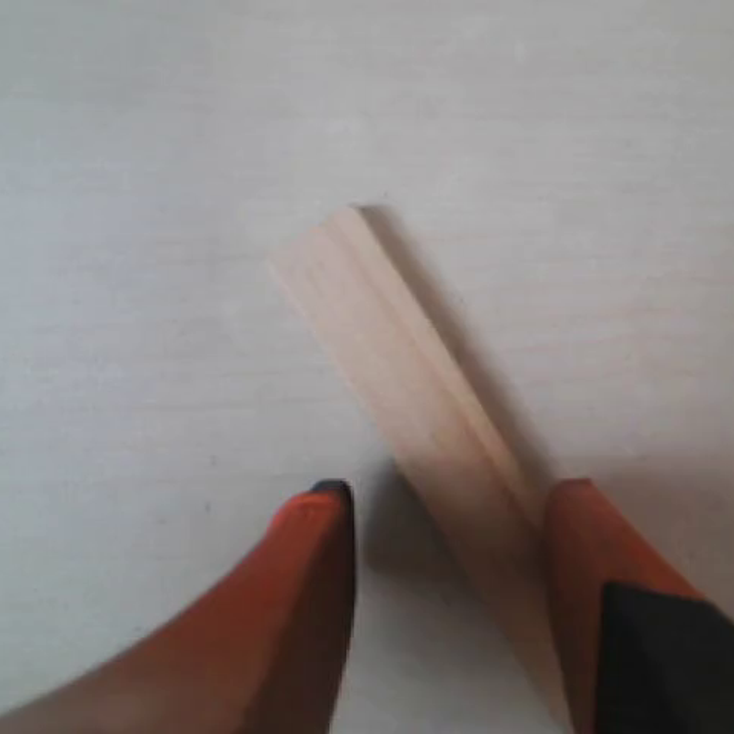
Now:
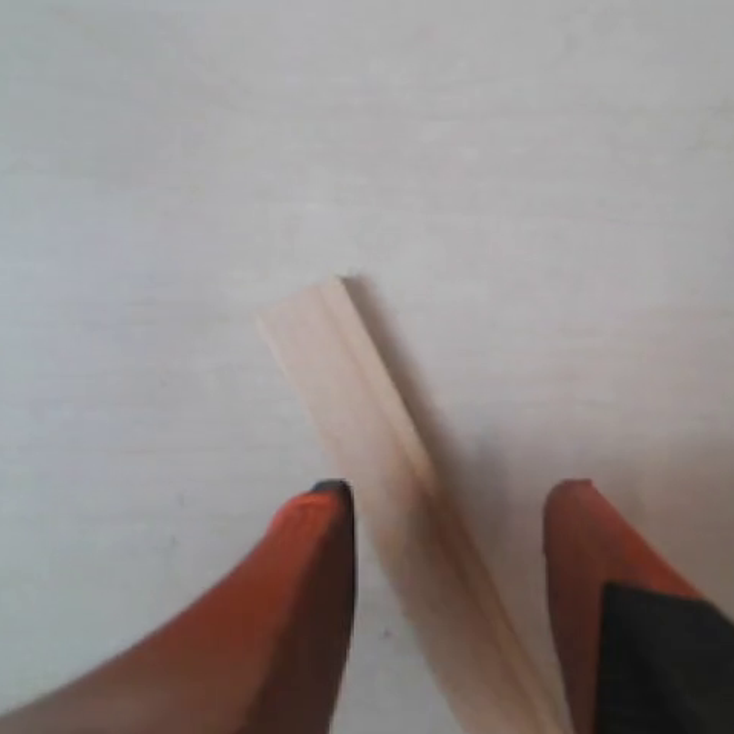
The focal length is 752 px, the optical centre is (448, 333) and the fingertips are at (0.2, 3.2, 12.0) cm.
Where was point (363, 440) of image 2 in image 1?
[405, 390]
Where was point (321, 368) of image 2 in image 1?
[350, 311]
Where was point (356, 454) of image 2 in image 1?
[398, 406]
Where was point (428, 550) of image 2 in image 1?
[487, 512]
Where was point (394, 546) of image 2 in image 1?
[448, 504]
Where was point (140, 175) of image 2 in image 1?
[142, 94]
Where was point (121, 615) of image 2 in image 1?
[158, 587]
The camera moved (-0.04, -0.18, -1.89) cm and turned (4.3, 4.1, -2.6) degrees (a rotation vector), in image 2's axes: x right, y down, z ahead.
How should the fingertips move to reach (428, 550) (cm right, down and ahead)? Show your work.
Same point in image 1: (487, 512)
Lens distortion: small
Without the rotation = (487, 512) rotated by (-4.3, -4.1, 2.6) degrees = (424, 573)
Parallax in y = 573 - 550 = 23 px
Pixels from centre = 573 - 333 = 240 px
Depth = (focal length * move down - pixels from centre * move ahead) / parallax = (752 * (-0.18) - 240 * (-1.89)) / 23 = (-135.36 - (-453.6)) / 23 = 318.24 / 23 = 13.8 cm
Right of the camera = (x - centre x) * depth / focal length = (428 - 448) * 13.8 / 752 = -0.4 cm
Down from the camera = (y - centre y) * depth / focal length = (550 - 333) * 13.8 / 752 = 4.0 cm
From the fingertips = (right, down, depth) - fingertips = (-0.4, 4.0, 13.8) - (0.2, 3.2, 12.0) = (-0.6, 0.8, 1.8) cm
Would closing now pinch that exact spot? no
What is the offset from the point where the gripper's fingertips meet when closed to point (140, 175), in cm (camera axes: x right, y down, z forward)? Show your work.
Same point in image 1: (142, 94)
Lens distortion: small
Without the rotation = (142, 94) rotated by (-4.3, -4.1, 2.6) degrees = (95, 133)
Parallax in x = 95 - 140 = -45 px
Pixels from centre = 95 - 448 = -353 px
Depth = (focal length * move right - pixels from centre * move ahead) / parallax = (752 * (-0.04) - (-353) * (-1.89)) / (-45) = (-30.08 - 667.17) / (-45) = -697.25 / (-45) = 15.5 cm
Right of the camera = (x - centre x) * depth / focal length = (140 - 448) * 15.5 / 752 = -6.3 cm
Down from the camera = (y - centre y) * depth / focal length = (175 - 333) * 15.5 / 752 = -3.3 cm
From the fingertips = (right, down, depth) - fingertips = (-6.3, -3.3, 15.5) - (0.2, 3.2, 12.0) = (-6.5, -6.5, 3.5) cm
Would closing now pinch that exact spot? no
